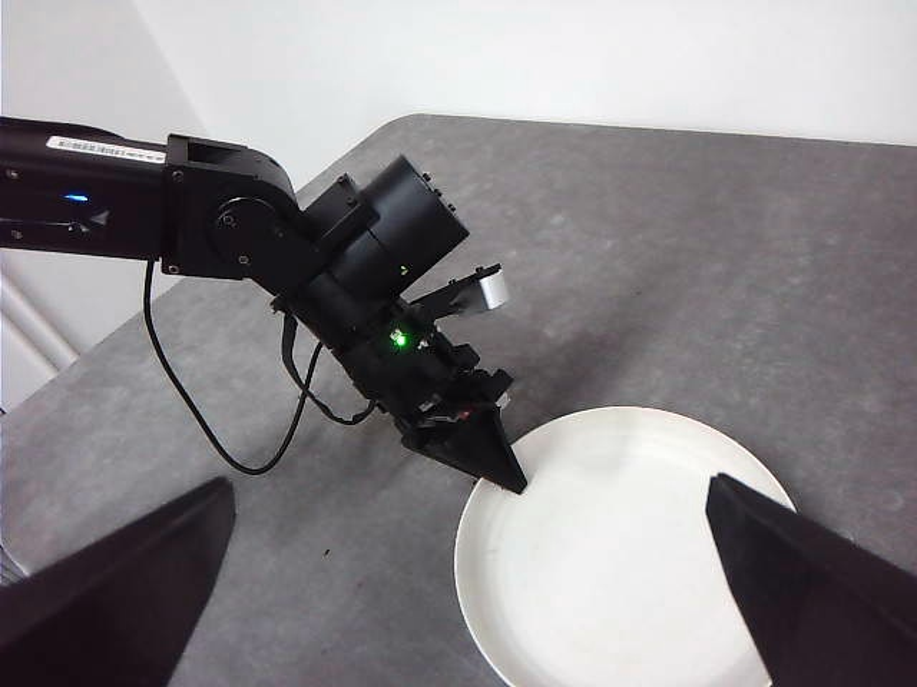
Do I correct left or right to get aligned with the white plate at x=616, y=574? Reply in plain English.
Right, no doubt.
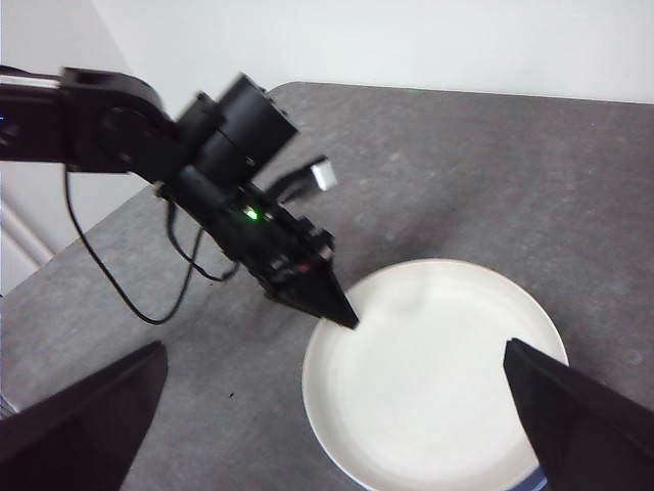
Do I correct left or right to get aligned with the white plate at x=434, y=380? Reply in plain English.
Right, no doubt.
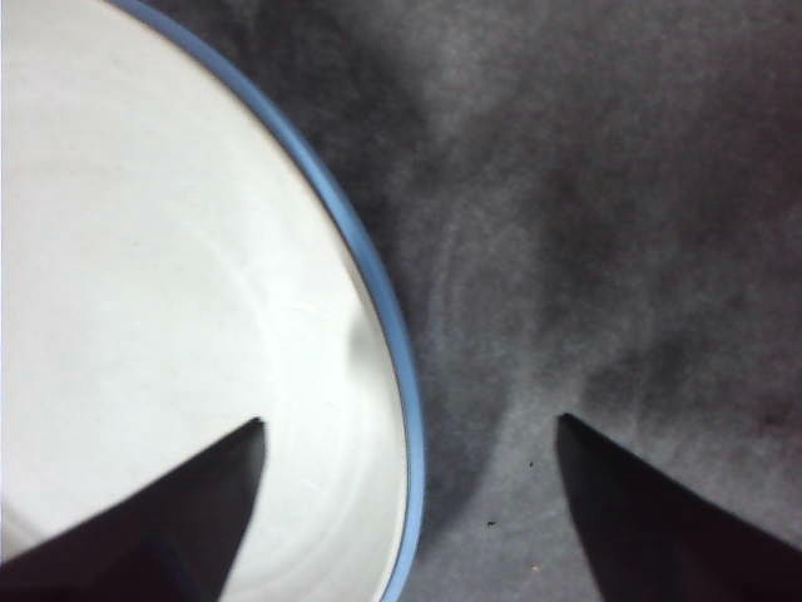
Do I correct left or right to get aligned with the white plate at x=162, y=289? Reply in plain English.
Left, no doubt.
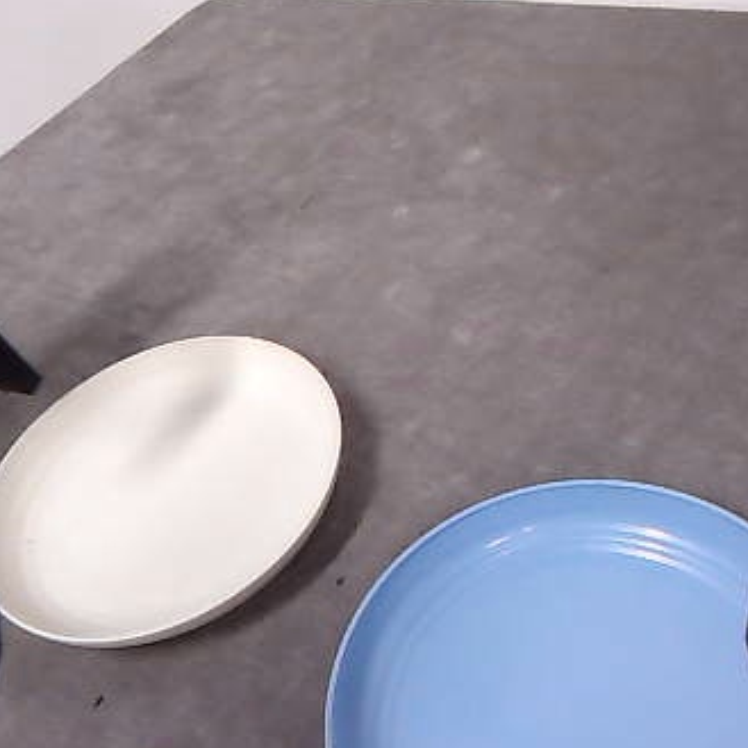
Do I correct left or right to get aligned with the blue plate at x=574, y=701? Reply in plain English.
Right, no doubt.
